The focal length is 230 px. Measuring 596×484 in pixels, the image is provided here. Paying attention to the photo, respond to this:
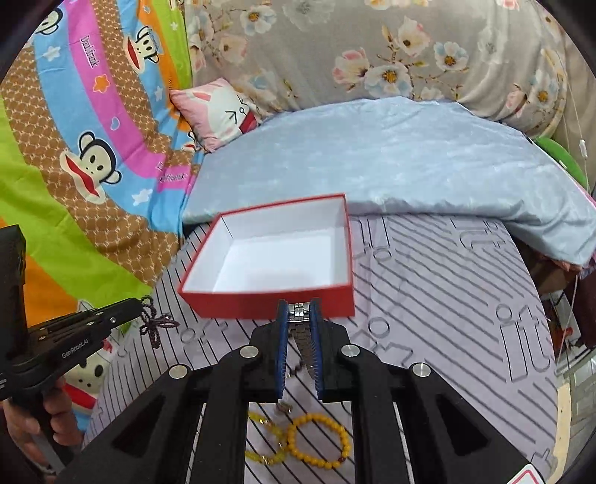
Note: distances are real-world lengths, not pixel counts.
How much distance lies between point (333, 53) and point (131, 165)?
2.980 feet

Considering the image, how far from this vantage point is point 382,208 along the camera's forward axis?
1.243 ft

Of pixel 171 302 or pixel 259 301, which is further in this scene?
pixel 171 302

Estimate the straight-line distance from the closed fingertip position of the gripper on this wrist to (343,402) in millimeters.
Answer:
146

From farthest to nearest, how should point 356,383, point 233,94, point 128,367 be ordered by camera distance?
point 233,94, point 128,367, point 356,383

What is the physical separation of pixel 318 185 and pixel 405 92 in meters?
0.84

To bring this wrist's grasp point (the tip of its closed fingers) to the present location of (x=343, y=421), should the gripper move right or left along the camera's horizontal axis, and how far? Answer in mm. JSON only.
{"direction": "right", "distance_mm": 44}

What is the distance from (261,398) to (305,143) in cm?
70.2

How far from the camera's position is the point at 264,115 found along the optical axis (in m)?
1.04

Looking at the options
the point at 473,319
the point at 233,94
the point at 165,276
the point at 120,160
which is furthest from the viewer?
the point at 233,94

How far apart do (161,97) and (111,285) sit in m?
0.72

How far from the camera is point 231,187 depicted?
536mm

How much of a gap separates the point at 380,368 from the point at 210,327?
29.7 cm

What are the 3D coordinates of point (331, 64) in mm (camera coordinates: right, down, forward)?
(143, -825, 775)

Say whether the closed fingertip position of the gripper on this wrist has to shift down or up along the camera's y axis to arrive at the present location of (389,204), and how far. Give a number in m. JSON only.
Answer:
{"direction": "up", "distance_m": 0.115}

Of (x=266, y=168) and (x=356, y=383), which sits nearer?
(x=356, y=383)

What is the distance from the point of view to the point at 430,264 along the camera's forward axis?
0.957 feet

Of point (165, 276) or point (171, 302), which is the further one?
point (165, 276)

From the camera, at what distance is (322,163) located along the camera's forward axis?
52.4cm

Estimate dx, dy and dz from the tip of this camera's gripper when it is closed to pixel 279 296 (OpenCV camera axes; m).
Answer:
(-0.023, 0.014, 0.119)

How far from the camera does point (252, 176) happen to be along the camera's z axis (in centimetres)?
55.5

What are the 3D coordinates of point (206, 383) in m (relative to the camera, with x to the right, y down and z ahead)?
(-0.030, 0.044, 0.062)

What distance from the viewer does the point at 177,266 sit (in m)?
0.42

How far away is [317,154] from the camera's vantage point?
0.57 meters

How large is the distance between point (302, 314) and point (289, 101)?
1143 mm

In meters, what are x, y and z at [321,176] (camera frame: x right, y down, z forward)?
(0.048, -0.158, 0.477)

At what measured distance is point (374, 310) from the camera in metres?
0.27
